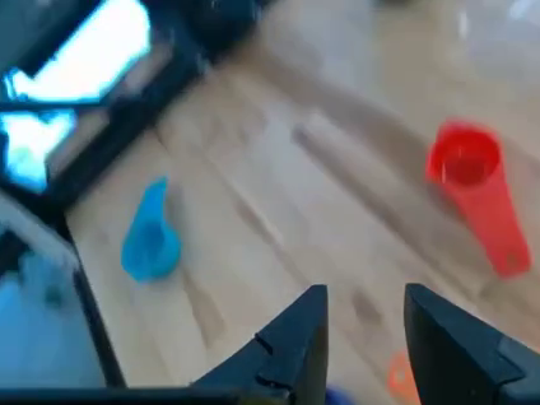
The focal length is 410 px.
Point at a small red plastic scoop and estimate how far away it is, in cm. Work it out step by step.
Position in the image: (466, 171)
Edge pixels: (452, 121), (494, 269)
Apparent size = √((494 − 452)² + (269 − 121)²) = 154 px
Physical size ≈ 13.1 cm
Distance from the camera = focal length × physical size / apparent size = 410 × 13.1 / 154 = 34.9 cm
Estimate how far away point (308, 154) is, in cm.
46.2
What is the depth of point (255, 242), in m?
0.45
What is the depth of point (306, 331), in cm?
7.5
